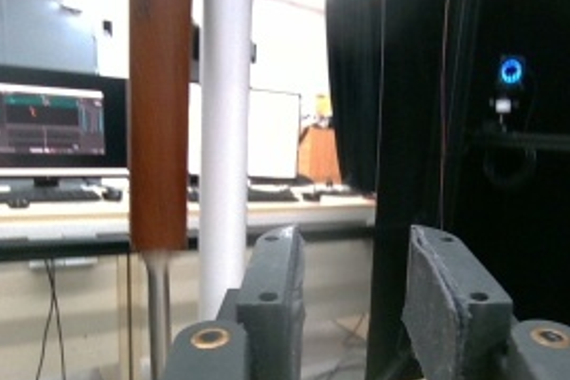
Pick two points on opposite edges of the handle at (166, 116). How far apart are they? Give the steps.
True span ≈ 1.6 cm
Endpoints: (130, 116), (187, 116)
Apparent span = 187 - 130 = 57 px
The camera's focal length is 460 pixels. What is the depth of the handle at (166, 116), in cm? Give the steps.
Depth = focal length * true span / apparent span = 460 * 1.6 / 57 = 12.9 cm
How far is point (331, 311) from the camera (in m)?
1.83
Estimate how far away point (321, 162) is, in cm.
236.0
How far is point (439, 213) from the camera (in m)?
1.39
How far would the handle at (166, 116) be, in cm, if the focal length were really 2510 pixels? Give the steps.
Depth = focal length * true span / apparent span = 2510 * 1.6 / 57 = 70.5 cm
